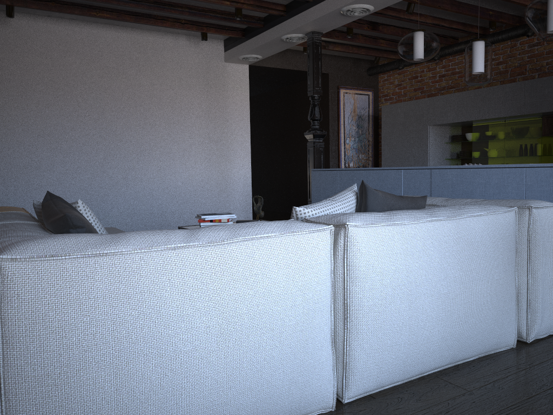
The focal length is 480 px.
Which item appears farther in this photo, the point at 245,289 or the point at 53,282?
the point at 245,289

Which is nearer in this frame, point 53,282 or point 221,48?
point 53,282

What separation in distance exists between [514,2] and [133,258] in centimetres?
552

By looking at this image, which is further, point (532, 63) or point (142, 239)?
point (532, 63)

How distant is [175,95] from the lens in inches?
261

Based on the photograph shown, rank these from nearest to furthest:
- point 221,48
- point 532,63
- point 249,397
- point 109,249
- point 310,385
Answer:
point 109,249 → point 249,397 → point 310,385 → point 532,63 → point 221,48

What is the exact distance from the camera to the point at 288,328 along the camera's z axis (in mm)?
1504

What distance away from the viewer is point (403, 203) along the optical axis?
2.21 meters

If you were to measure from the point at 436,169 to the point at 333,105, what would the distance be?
4463mm

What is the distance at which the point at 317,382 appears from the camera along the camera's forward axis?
1604mm

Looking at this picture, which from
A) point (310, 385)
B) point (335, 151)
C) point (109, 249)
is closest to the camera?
point (109, 249)

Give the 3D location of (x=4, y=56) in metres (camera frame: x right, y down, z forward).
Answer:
(-3.15, -1.78, 5.55)

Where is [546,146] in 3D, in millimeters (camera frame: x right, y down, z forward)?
(3277, -774, 5805)

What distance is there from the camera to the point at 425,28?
6.59 m

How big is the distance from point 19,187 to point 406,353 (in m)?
5.35

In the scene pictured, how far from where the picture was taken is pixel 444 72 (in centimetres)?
732

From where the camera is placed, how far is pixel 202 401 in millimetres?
1357

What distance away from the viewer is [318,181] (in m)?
5.19

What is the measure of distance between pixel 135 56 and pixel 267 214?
3896 mm

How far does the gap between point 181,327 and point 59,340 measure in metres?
0.31

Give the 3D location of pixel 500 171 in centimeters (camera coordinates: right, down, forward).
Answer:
(157, -28, 335)

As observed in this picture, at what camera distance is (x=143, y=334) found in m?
1.27

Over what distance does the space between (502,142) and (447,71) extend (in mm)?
1678
